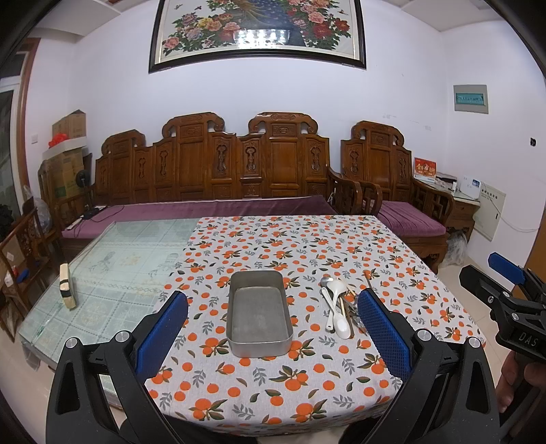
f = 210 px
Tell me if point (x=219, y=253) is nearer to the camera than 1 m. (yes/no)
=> yes
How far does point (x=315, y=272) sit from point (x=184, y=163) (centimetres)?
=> 136.4 cm
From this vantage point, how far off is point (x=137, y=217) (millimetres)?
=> 1227 mm
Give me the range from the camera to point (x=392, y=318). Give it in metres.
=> 0.080 m
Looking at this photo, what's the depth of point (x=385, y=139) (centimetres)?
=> 146.3 cm
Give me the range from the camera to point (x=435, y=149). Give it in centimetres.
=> 146.0 cm
